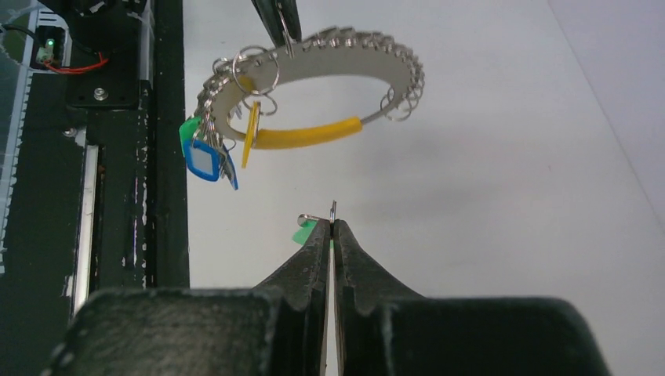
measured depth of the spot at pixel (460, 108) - 52.4 cm.
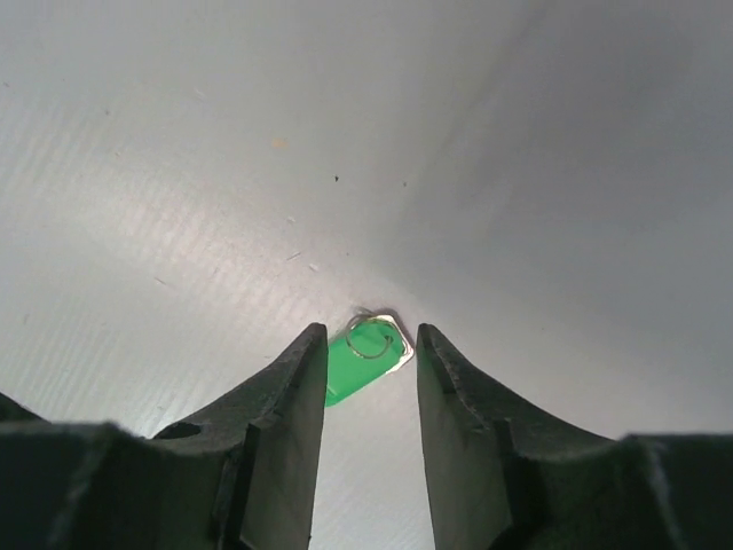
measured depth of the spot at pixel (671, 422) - 19.1 cm.
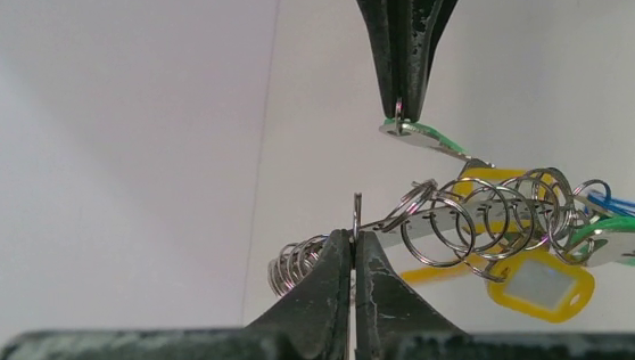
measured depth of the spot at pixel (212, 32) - 83.1 cm.
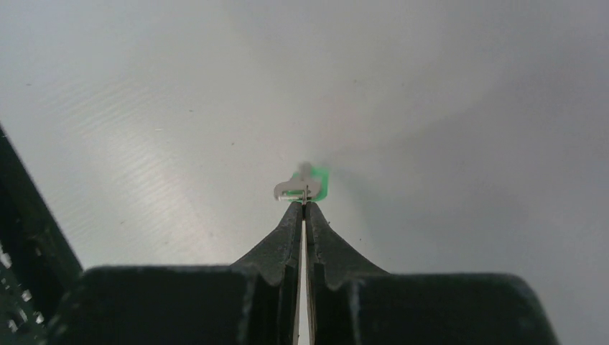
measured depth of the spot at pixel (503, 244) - 21.4 cm.
